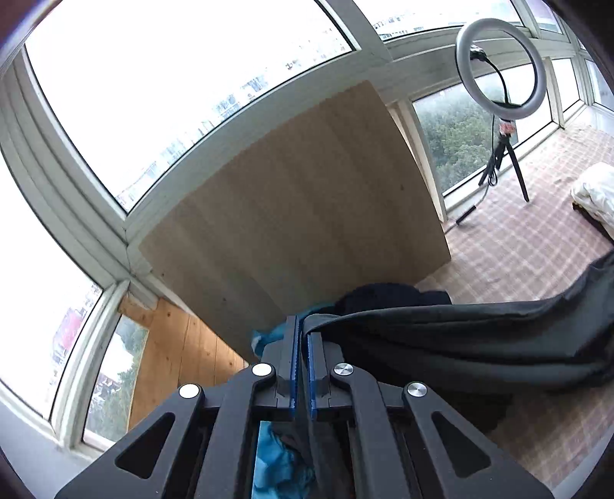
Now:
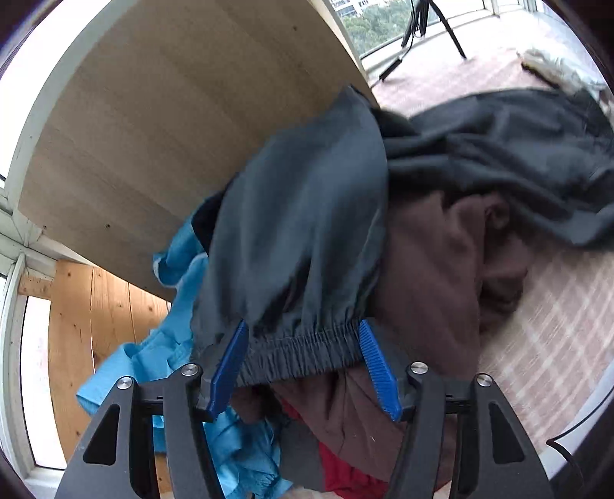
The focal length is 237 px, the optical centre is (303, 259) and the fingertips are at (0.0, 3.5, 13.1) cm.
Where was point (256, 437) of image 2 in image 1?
[299, 475]
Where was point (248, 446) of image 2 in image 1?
[292, 480]
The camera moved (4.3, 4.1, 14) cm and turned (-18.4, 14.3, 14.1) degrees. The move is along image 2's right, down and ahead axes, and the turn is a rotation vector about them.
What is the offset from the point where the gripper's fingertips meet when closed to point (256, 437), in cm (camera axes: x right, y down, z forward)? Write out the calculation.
Match in image 1: (299, 475)
Lens distortion: too large to triangulate
Estimated depth ≈ 21.2 cm
Right of the camera ≈ -5.5 cm
Down from the camera ≈ 20.5 cm
From the fingertips = (right, down, depth) − fingertips = (-5.5, 20.5, 21.2) − (0.0, 3.5, 13.1) = (-5.5, 17.0, 8.1) cm
Between the fingers? no
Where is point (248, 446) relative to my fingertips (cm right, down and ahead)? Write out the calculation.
Match in image 1: (292, 480)
Lens distortion: too large to triangulate
Estimated depth ≈ 20.0 cm
Right of the camera ≈ -6.3 cm
Down from the camera ≈ 21.2 cm
From the fingertips = (right, down, depth) − fingertips = (-6.3, 21.2, 20.0) − (0.0, 3.5, 13.1) = (-6.3, 17.7, 6.9) cm
Between the fingers? no
